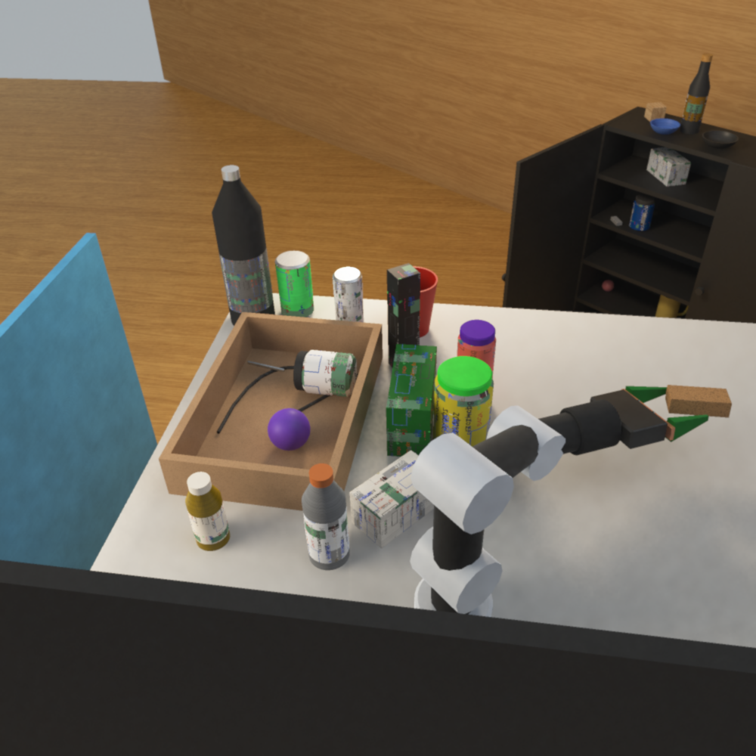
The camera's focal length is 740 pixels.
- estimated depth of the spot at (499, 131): 3.6 metres
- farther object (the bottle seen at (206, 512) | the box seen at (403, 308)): The box
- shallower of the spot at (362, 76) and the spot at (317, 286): The spot at (317, 286)
